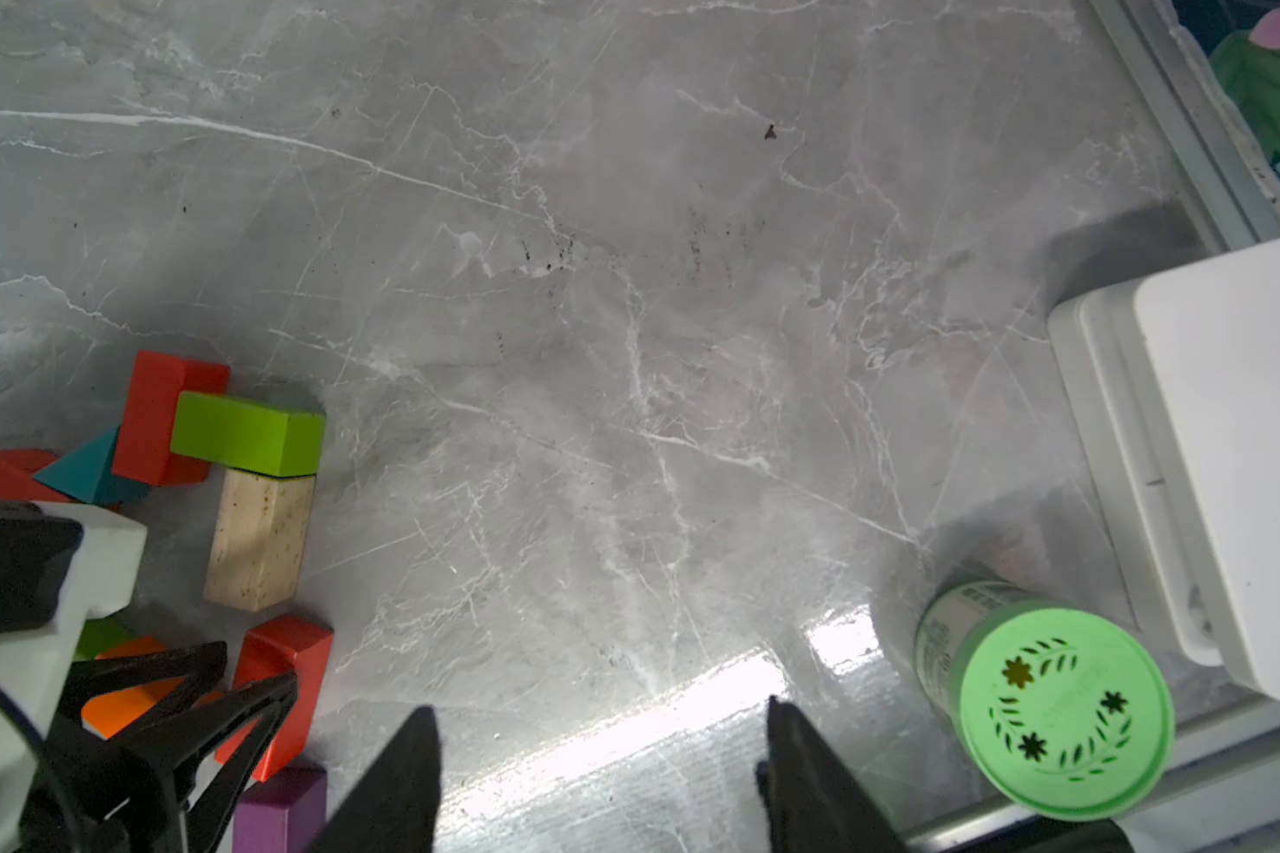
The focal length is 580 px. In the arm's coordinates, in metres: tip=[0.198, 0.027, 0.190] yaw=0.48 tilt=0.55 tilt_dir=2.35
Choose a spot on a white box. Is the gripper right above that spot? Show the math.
White box: at (1244, 459)
Spot straight below the gripper: (651, 550)
Offset right in the image ≈ 0.208 m
Offset up in the image ≈ 0.043 m
Image right, in the arm's axes = (cos(yaw), sin(yaw)) = (cos(0.48), sin(0.48)) = (0.887, 0.462)
Image up, in the arm's axes = (-sin(yaw), cos(yaw)) = (-0.462, 0.887)
Move = offset right · image right + offset up · image up = 0.208 · (0.887, 0.462) + 0.043 · (-0.462, 0.887) = (0.165, 0.134) m
Target = tip + move = (0.198, 0.027) + (0.165, 0.134) = (0.363, 0.161) m
Length of the move = √(0.165² + 0.134²) = 0.213 m
Lined up (within 0.02 m)? 0.213 ≥ 0.02, so no
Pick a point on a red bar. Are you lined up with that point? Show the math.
Red bar: at (304, 689)
Spot straight below the gripper: (651, 550)
Offset right in the image ≈ -0.170 m
Offset up in the image ≈ -0.067 m
Image right, in the arm's axes = (cos(yaw), sin(yaw)) = (cos(0.48), sin(0.48)) = (0.887, 0.462)
Image up, in the arm's axes = (-sin(yaw), cos(yaw)) = (-0.462, 0.887)
Move = offset right · image right + offset up · image up = -0.170 · (0.887, 0.462) + (-0.067) · (-0.462, 0.887) = (-0.120, -0.138) m
Target = tip + move = (0.198, 0.027) + (-0.120, -0.138) = (0.078, -0.111) m
Length of the move = √((-0.120)² + (-0.138)²) = 0.183 m
Lined up (within 0.02 m)? 0.183 ≥ 0.02, so no
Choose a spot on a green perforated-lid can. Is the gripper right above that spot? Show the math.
Green perforated-lid can: at (1055, 709)
Spot straight below the gripper: (651, 550)
Offset right in the image ≈ 0.144 m
Offset up in the image ≈ -0.040 m
Image right, in the arm's axes = (cos(yaw), sin(yaw)) = (cos(0.48), sin(0.48)) = (0.887, 0.462)
Image up, in the arm's axes = (-sin(yaw), cos(yaw)) = (-0.462, 0.887)
Move = offset right · image right + offset up · image up = 0.144 · (0.887, 0.462) + (-0.040) · (-0.462, 0.887) = (0.146, 0.031) m
Target = tip + move = (0.198, 0.027) + (0.146, 0.031) = (0.344, 0.058) m
Length of the move = √(0.146² + 0.031²) = 0.149 m
Lined up (within 0.02 m)? 0.149 ≥ 0.02, so no
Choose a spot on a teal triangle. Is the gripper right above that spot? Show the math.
Teal triangle: at (89, 466)
Spot straight below the gripper: (651, 550)
Offset right in the image ≈ -0.281 m
Offset up in the image ≈ 0.035 m
Image right, in the arm's axes = (cos(yaw), sin(yaw)) = (cos(0.48), sin(0.48)) = (0.887, 0.462)
Image up, in the arm's axes = (-sin(yaw), cos(yaw)) = (-0.462, 0.887)
Move = offset right · image right + offset up · image up = -0.281 · (0.887, 0.462) + 0.035 · (-0.462, 0.887) = (-0.265, -0.099) m
Target = tip + move = (0.198, 0.027) + (-0.265, -0.099) = (-0.067, -0.072) m
Length of the move = √((-0.265)² + (-0.099)²) = 0.283 m
Lined up (within 0.02 m)? 0.283 ≥ 0.02, so no
